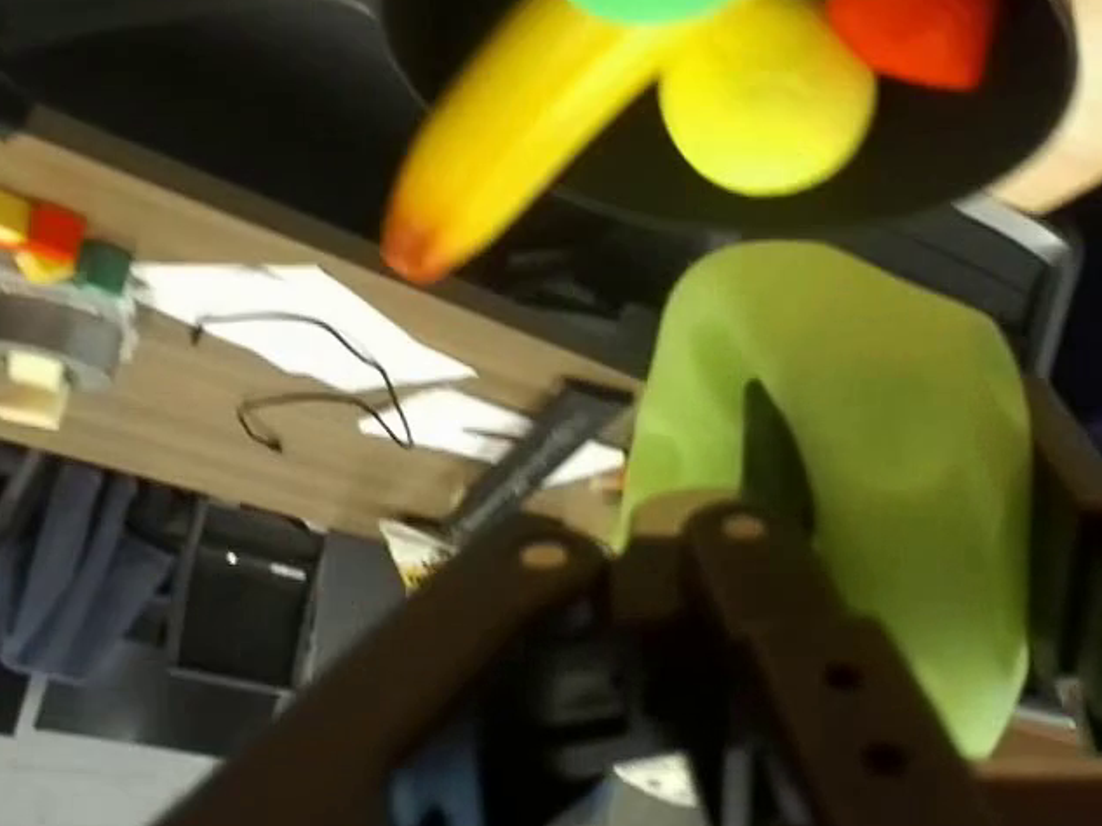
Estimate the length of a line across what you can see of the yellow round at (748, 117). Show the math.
True span: about 5.2 cm
Edges: (689, 163), (843, 44)
Span in the image = sqrt((843 - 689)^2 + (163 - 44)^2) = 195 px
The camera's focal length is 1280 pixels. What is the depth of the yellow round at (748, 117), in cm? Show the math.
Depth = focal length * true span / span in the image = 1280 * 5.2 / 195 = 34.1 cm
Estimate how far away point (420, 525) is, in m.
1.626
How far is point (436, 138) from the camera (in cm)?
32.5
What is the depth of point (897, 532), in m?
0.145
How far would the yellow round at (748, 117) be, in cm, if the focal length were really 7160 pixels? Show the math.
Depth = focal length * true span / span in the image = 7160 * 5.2 / 195 = 190.9 cm
